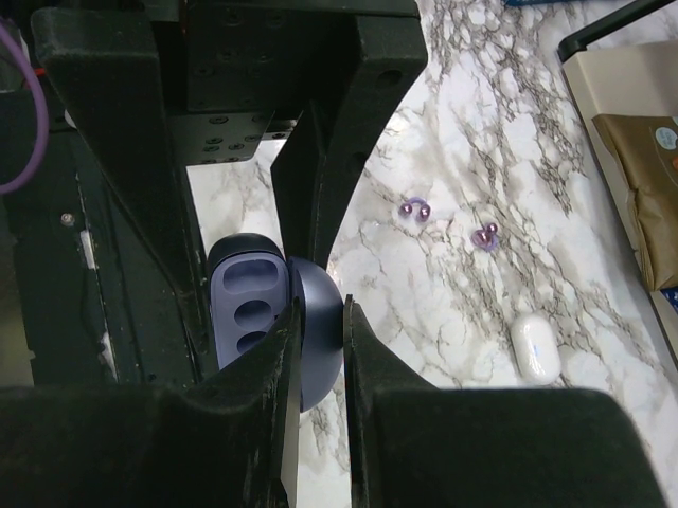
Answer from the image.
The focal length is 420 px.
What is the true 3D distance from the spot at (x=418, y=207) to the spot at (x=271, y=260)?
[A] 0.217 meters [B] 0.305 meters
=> B
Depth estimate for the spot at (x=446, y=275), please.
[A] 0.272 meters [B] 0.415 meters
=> B
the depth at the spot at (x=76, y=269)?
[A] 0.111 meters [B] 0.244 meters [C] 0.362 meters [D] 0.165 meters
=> C
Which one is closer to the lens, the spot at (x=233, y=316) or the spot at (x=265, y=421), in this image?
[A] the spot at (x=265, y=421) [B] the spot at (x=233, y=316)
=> A
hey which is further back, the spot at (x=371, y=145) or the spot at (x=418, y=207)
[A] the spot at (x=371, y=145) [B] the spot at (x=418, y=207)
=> B
